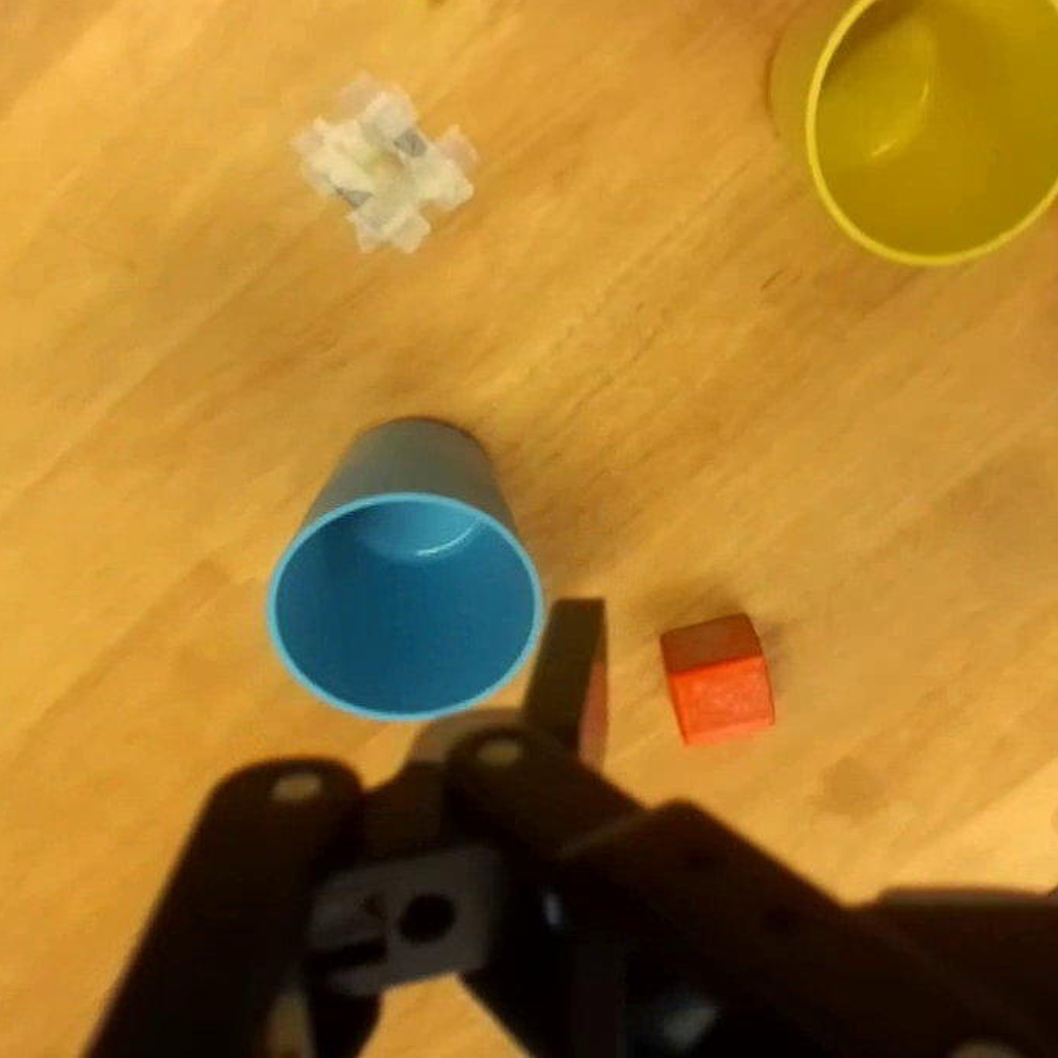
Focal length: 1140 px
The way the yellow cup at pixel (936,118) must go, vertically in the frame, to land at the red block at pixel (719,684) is down.
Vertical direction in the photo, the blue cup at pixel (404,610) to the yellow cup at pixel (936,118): up.
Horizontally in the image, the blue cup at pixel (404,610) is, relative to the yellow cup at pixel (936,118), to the left.
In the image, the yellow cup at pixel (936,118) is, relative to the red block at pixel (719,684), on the right.
